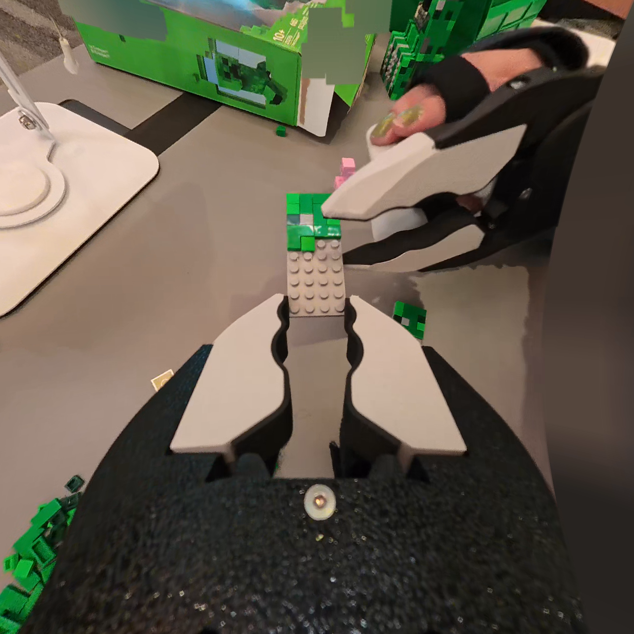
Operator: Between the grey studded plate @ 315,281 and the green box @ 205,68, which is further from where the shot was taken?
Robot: Out of the green box @ 205,68 and the grey studded plate @ 315,281, the one further from the camera is the green box.
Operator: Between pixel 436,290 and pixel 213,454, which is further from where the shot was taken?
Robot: Out of pixel 213,454 and pixel 436,290, the one further from the camera is pixel 436,290.
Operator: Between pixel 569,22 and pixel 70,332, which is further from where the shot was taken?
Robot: Out of pixel 70,332 and pixel 569,22, the one further from the camera is pixel 569,22.
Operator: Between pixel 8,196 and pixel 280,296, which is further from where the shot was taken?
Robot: Out of pixel 280,296 and pixel 8,196, the one further from the camera is pixel 8,196.
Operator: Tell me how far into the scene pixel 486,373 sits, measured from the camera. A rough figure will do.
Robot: The distance from the camera to pixel 486,373 is 26 cm.
